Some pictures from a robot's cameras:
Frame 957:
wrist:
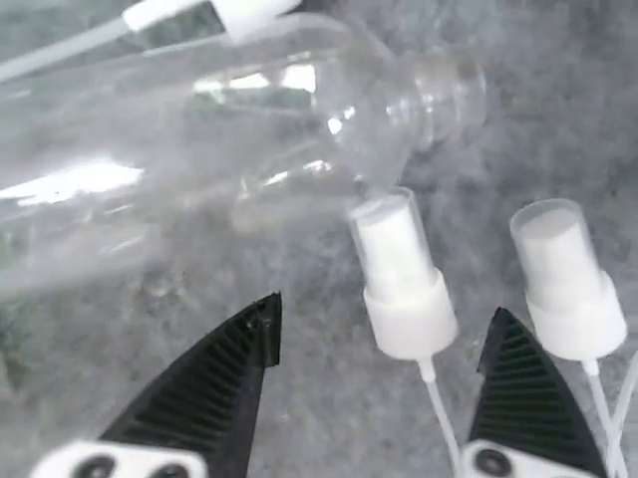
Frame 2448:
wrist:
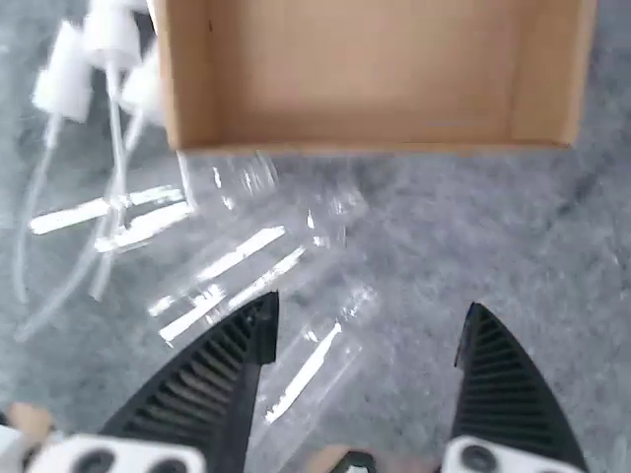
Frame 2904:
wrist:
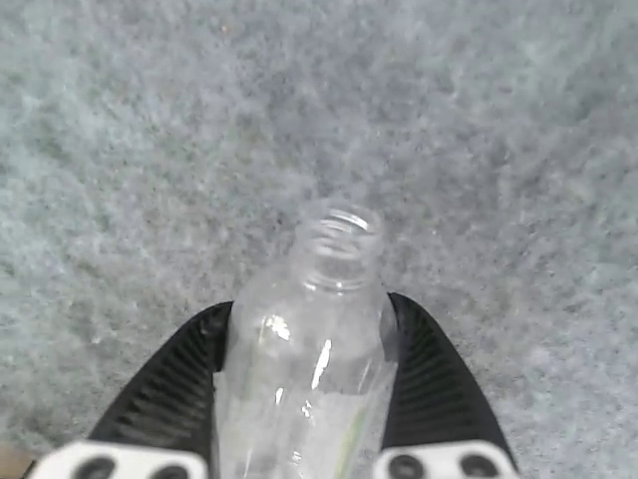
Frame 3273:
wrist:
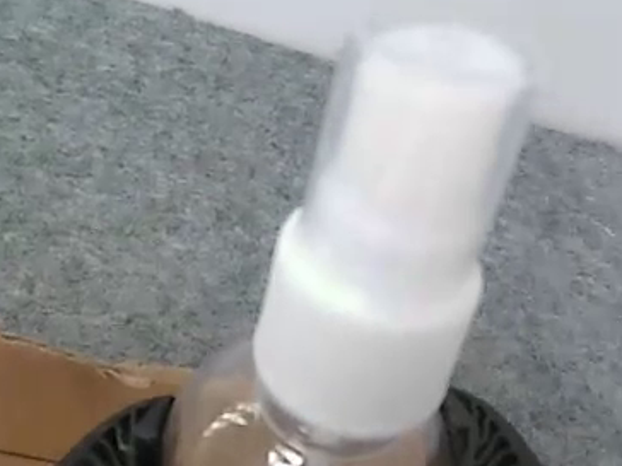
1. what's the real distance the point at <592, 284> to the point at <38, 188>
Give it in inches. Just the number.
10.3
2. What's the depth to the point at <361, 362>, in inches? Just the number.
3.9
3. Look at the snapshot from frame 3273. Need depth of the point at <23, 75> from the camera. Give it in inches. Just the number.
15.3
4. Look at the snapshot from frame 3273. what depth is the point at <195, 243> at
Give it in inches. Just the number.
13.5
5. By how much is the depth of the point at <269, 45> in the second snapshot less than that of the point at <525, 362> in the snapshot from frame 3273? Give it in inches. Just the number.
4.2
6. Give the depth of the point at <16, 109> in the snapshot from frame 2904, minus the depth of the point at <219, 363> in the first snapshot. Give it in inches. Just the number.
1.0
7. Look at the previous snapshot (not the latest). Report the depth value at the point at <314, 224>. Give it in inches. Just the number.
5.3
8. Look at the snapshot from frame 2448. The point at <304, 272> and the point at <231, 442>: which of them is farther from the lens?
point at <304, 272>
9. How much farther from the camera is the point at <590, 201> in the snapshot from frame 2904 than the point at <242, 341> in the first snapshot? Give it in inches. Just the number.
1.2
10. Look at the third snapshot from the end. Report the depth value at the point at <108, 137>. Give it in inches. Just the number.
9.1
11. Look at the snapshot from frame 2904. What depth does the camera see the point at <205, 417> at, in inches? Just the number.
3.5
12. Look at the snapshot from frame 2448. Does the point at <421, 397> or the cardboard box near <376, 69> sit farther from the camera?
point at <421, 397>
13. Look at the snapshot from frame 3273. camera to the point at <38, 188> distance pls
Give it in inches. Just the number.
13.7
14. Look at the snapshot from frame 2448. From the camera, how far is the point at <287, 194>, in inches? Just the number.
9.2
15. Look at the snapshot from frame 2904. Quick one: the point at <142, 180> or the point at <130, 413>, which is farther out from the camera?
point at <142, 180>
